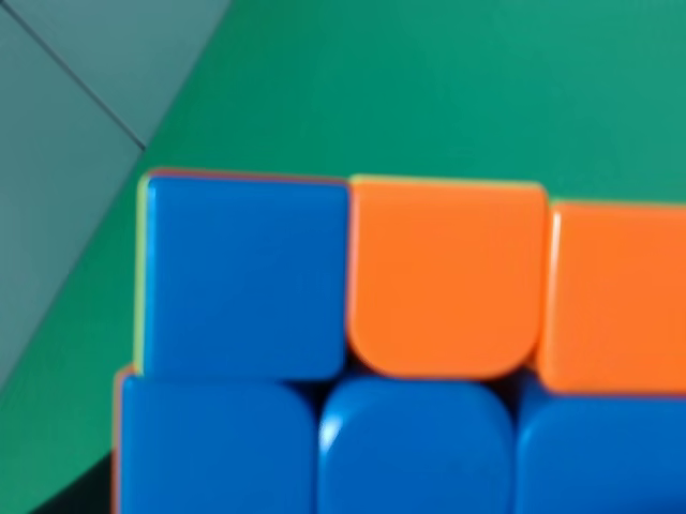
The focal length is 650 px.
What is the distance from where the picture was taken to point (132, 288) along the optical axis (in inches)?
19.86

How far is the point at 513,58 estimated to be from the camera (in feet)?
1.53

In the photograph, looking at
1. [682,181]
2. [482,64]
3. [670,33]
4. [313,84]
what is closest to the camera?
[682,181]

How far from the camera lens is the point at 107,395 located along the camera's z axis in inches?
18.14

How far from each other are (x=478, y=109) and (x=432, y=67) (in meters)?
0.06

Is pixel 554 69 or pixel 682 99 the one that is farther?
pixel 554 69

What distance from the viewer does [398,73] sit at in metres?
0.51

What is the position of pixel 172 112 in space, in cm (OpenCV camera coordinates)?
(-15.5, -12.9, 59.8)

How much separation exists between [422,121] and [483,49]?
73 mm

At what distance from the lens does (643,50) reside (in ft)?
1.40

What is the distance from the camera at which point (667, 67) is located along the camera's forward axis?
413 mm

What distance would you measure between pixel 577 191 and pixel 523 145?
5.2 cm

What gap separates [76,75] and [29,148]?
71mm

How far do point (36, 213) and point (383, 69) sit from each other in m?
0.29

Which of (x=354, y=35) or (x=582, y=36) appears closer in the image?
(x=582, y=36)

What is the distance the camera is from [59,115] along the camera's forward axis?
52.0 centimetres

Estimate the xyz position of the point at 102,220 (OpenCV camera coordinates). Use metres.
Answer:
(-0.205, -0.029, 0.560)

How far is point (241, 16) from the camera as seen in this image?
635mm

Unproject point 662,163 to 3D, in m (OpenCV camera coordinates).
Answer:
(0.185, -0.052, 0.381)

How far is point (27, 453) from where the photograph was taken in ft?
1.52

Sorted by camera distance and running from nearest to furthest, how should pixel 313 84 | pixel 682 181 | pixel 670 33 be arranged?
pixel 682 181 < pixel 670 33 < pixel 313 84

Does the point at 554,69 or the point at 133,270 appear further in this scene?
the point at 133,270

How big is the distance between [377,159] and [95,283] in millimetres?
247
